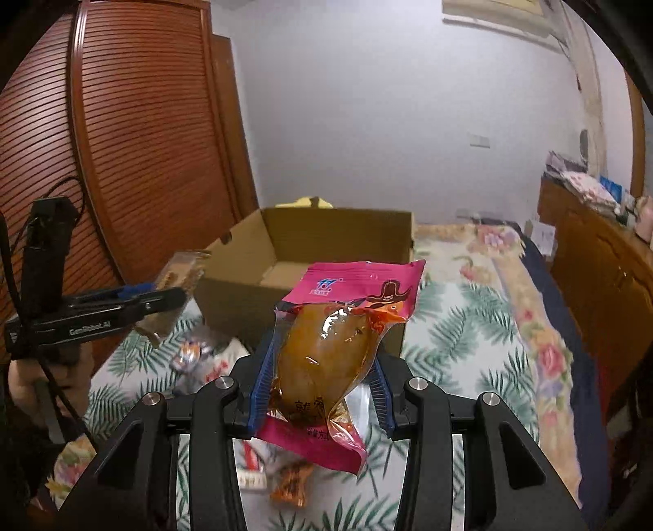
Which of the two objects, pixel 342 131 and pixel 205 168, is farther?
pixel 342 131

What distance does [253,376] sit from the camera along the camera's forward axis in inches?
3.20

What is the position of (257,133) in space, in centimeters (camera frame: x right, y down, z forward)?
(-55.7, -122.9, 196.3)

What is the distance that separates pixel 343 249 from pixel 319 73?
1811 millimetres

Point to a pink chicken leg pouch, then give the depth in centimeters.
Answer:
(331, 347), 9.5 centimeters

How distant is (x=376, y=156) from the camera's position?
1.793 m

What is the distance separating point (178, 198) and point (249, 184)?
51.97 inches

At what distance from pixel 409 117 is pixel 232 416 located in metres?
2.004

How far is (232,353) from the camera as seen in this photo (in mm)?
292

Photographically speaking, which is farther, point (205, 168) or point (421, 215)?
point (421, 215)

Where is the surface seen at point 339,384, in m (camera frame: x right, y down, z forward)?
(0.008, 0.045, 0.092)

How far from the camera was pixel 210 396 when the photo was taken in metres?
0.068

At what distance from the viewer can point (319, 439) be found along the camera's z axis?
90 mm

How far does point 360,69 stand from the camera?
1.415 metres

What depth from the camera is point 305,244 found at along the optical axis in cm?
51.4

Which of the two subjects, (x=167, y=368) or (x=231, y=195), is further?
(x=231, y=195)

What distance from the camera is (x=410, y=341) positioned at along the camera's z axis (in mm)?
333

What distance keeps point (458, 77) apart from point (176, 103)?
181.0 cm
